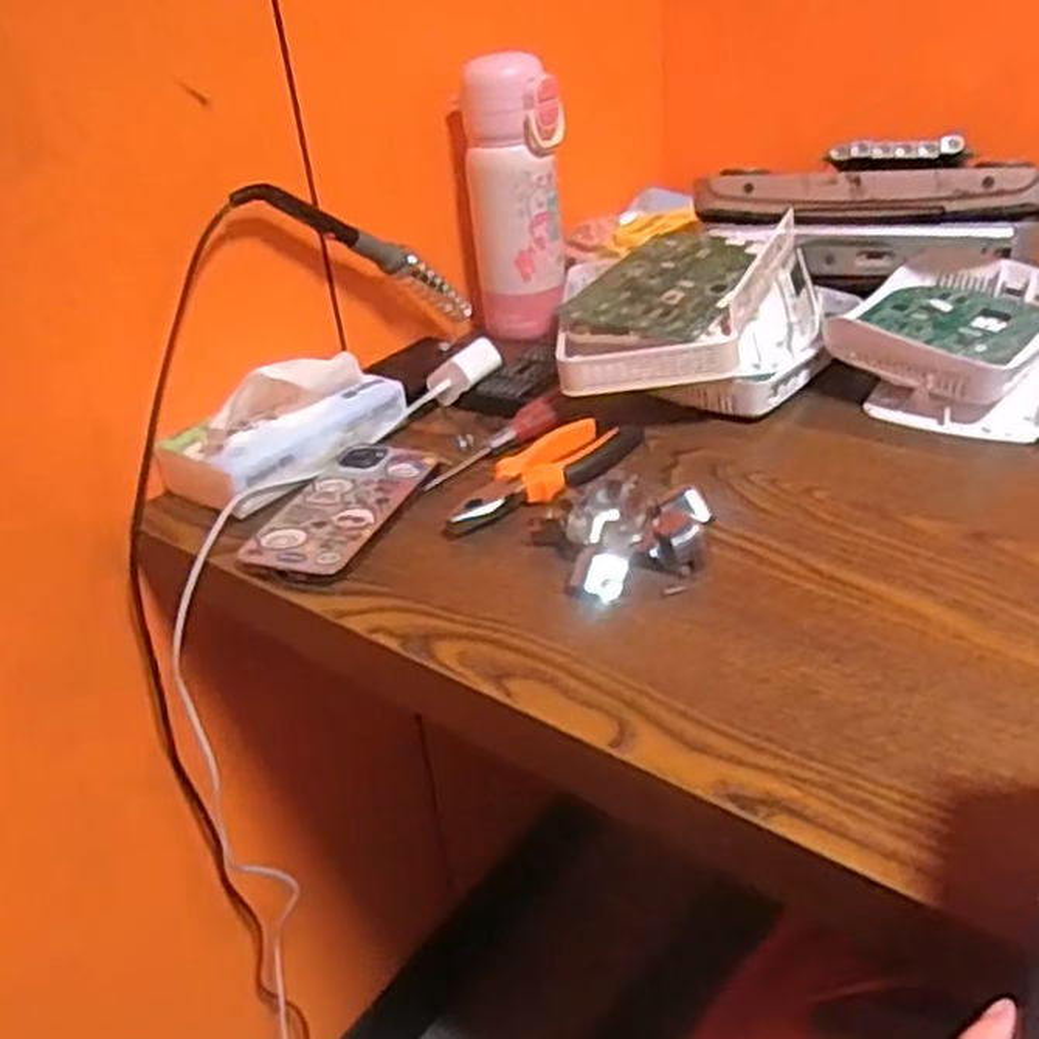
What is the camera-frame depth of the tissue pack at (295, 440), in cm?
66.8
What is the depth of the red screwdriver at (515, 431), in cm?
66.9
